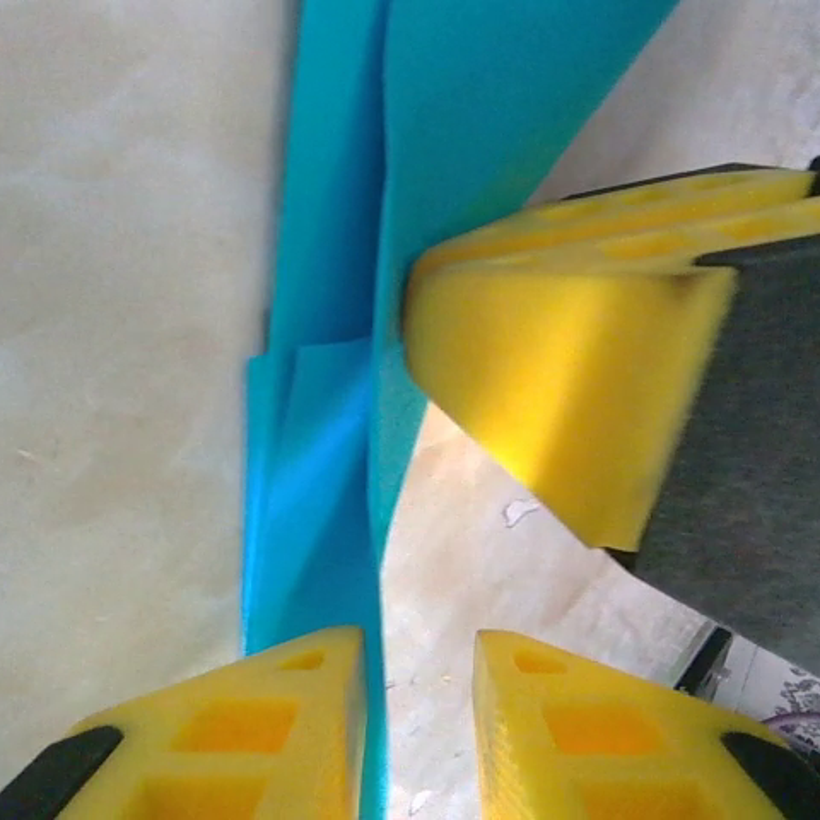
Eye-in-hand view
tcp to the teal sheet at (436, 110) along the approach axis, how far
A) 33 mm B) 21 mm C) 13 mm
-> A)
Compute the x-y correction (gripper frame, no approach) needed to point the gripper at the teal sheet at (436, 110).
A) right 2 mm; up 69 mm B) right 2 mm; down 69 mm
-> A)
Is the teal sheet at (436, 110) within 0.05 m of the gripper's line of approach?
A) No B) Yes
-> A)
